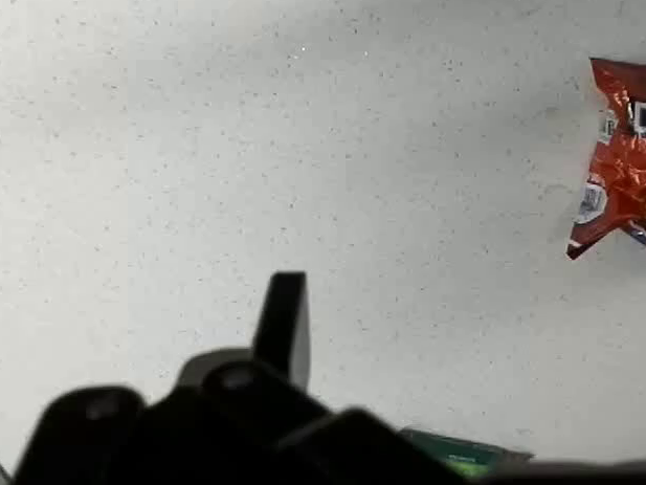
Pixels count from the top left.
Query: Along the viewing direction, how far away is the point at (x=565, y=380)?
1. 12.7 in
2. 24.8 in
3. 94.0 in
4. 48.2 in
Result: 2. 24.8 in
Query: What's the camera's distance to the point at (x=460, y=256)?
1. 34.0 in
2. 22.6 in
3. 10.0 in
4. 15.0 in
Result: 2. 22.6 in
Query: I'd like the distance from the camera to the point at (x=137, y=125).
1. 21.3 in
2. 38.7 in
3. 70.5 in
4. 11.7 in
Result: 1. 21.3 in
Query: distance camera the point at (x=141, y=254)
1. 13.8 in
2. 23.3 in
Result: 2. 23.3 in
